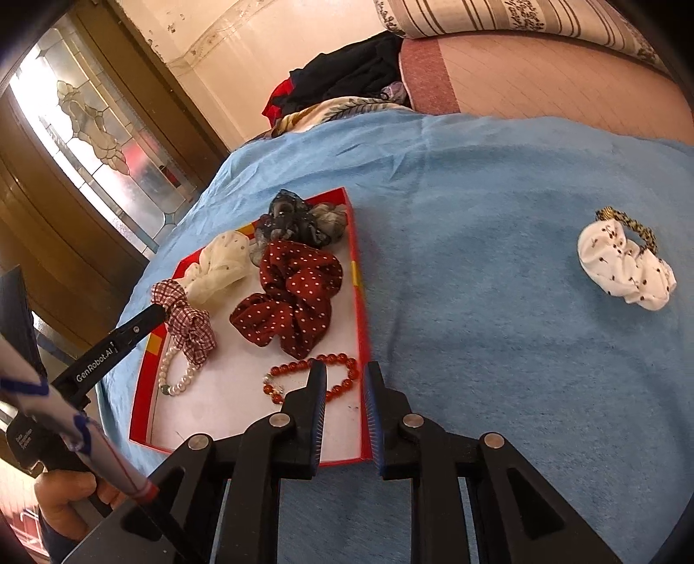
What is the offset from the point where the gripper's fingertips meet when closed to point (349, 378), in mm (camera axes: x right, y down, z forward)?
(4, 16, 46)

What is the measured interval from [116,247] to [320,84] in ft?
2.787

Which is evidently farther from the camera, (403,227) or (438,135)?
(438,135)

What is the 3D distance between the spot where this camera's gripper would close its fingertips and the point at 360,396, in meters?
0.046

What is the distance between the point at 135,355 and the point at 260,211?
1.039 ft

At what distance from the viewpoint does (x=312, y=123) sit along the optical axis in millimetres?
536

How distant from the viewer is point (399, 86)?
0.451 metres

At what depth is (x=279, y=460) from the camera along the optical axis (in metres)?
0.063

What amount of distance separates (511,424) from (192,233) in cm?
59.6

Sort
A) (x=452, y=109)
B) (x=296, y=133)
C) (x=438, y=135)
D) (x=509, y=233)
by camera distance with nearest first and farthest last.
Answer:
1. (x=509, y=233)
2. (x=438, y=135)
3. (x=452, y=109)
4. (x=296, y=133)

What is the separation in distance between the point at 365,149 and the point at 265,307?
0.331 metres

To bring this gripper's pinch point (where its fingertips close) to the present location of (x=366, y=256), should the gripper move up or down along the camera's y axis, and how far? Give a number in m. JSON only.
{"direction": "up", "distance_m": 0.078}

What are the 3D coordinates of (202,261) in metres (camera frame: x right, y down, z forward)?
(-0.175, -0.048, 0.298)

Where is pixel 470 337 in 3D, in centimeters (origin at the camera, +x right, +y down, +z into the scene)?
(8.7, 2.5, 16.5)

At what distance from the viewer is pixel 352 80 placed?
19.22 inches

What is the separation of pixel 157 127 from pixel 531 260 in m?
1.221

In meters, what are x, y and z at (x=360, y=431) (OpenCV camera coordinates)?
(0.010, 0.076, 0.141)

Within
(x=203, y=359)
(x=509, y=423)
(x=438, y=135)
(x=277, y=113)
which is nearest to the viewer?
(x=509, y=423)

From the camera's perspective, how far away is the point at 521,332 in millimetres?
150

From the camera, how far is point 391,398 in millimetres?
92

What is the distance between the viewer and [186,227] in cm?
52.9

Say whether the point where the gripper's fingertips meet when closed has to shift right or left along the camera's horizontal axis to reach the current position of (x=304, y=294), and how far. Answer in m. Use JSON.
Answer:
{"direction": "left", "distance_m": 0.028}

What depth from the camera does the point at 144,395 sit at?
0.771ft

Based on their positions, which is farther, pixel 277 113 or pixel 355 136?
pixel 277 113

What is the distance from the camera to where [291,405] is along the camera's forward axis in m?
0.086

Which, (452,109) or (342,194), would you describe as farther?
(452,109)

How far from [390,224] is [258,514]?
25.9cm
